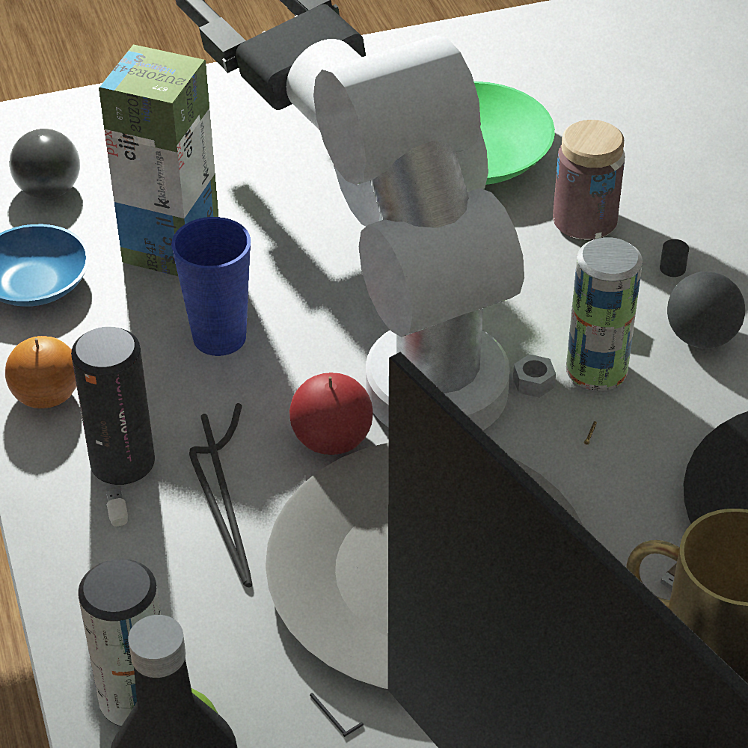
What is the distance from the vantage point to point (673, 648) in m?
0.871

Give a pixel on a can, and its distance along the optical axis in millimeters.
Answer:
(114, 405), 1390 millimeters

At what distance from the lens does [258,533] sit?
1.423 metres

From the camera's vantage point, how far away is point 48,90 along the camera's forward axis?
297.2cm

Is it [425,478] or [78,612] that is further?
[78,612]

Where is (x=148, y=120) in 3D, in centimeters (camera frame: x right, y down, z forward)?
(-19.1, -21.5, 152.1)

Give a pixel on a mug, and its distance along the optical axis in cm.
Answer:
[719,572], 134.5 cm

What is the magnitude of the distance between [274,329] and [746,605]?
1.749 feet

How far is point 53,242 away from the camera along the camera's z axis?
1.653 m

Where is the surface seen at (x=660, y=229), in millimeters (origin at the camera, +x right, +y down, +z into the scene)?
(269, -136, 1685)

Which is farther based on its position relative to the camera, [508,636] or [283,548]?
[283,548]

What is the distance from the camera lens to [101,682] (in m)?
1.261

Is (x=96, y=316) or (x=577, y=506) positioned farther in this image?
(x=96, y=316)

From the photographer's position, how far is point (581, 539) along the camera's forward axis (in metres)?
0.905

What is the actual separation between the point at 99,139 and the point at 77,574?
555 mm

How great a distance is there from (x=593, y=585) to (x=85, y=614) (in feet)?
1.413

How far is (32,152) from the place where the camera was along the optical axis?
167.3cm

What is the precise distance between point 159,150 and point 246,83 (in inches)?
13.19

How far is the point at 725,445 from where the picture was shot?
4.827 feet
